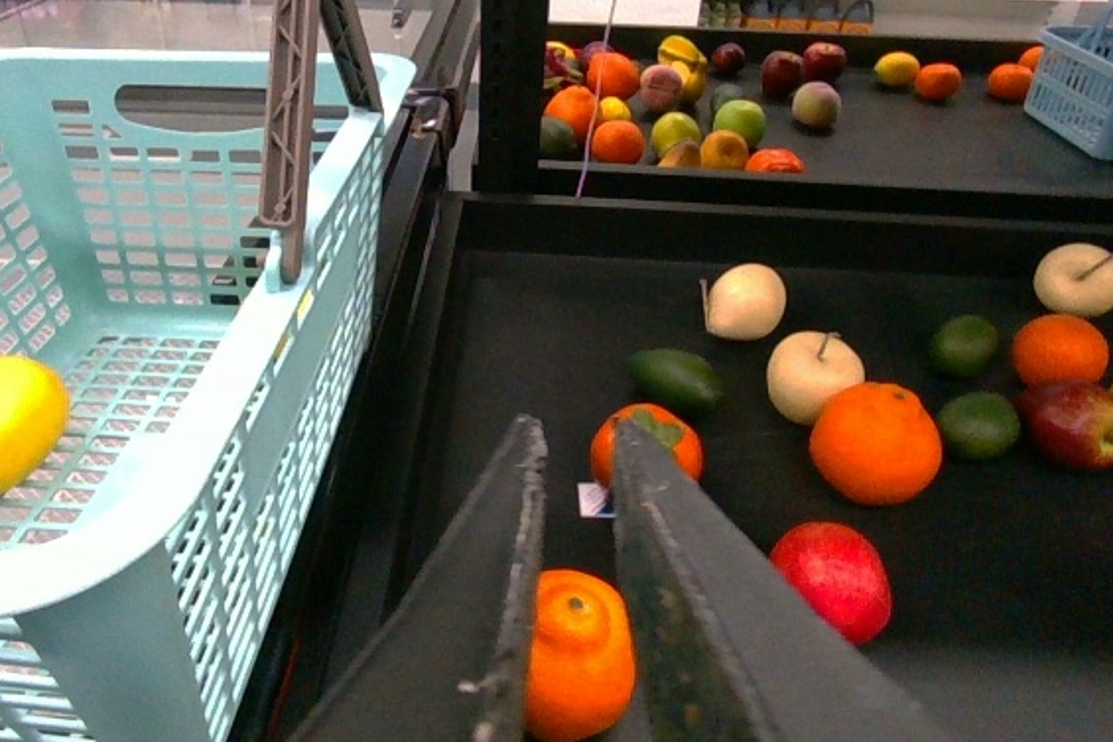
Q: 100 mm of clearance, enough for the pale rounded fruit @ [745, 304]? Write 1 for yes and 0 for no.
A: 1
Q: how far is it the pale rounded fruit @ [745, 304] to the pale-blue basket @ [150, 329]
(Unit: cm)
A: I'd say 55.5 cm.
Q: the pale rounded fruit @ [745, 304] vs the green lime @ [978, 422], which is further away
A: I'd go with the pale rounded fruit.
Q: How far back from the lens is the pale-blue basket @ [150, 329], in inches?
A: 21.2 in or so.
